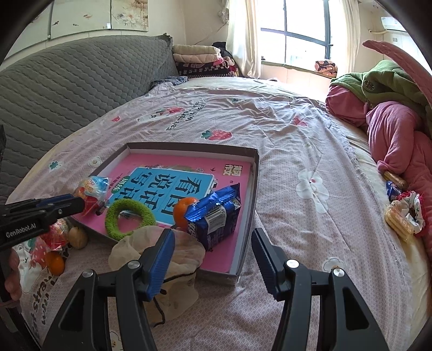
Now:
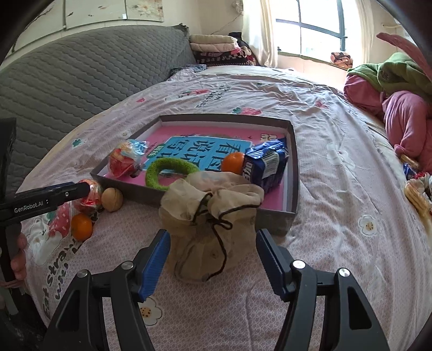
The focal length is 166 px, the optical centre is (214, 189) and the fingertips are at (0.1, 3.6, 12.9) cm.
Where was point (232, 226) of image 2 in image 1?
[167, 293]
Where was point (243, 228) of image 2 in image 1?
[181, 290]
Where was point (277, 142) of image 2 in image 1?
[227, 192]
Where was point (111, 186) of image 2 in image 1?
[75, 226]
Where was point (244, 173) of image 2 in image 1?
[189, 228]
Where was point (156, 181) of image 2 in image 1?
[114, 226]
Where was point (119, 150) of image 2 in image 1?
[83, 189]
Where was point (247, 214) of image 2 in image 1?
[183, 279]
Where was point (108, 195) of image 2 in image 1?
[73, 234]
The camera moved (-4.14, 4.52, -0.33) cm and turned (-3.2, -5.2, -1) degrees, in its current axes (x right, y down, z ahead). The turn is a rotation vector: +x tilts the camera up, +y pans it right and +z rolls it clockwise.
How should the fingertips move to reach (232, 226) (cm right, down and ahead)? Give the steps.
Match in image 1: (167, 293)
Lens distortion: too large to triangulate
Depth ≈ 11.6 cm
Right of the camera = (x − centre x) × depth / focal length = (232 − 214) × 11.6 / 166 = 1.3 cm
Down from the camera = (y − centre y) × depth / focal length = (226 − 189) × 11.6 / 166 = 2.6 cm
From the fingertips = (right, down, depth) − fingertips = (1.3, 2.6, 11.6) − (0.1, 3.6, 12.9) = (1.2, -1.0, -1.3) cm
Would the fingertips close on that exact spot? maybe
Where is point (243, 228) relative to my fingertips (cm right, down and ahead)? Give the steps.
Match in image 1: (181, 290)
Lens distortion: too large to triangulate
Depth ≈ 12.1 cm
Right of the camera = (x − centre x) × depth / focal length = (243 − 214) × 12.1 / 166 = 2.1 cm
Down from the camera = (y − centre y) × depth / focal length = (228 − 189) × 12.1 / 166 = 2.8 cm
From the fingertips = (right, down, depth) − fingertips = (2.1, 2.8, 12.1) − (0.1, 3.6, 12.9) = (2.0, -0.8, -0.8) cm
Would the fingertips close on that exact spot? maybe
